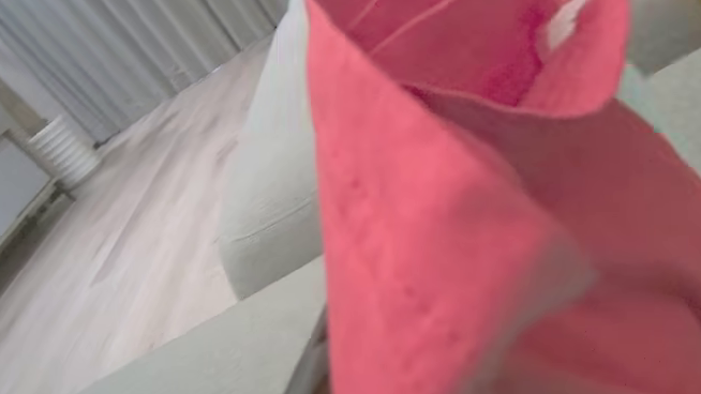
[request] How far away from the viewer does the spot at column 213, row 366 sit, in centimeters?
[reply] 32.4 centimeters
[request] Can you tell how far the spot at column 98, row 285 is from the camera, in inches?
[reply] 69.5 inches
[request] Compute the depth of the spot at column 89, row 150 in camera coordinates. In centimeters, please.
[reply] 338.2 centimeters
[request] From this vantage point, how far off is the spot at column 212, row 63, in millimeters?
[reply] 3801 millimeters
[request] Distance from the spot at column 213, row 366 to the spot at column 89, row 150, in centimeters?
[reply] 344.5 centimeters
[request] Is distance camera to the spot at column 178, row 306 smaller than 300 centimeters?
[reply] yes
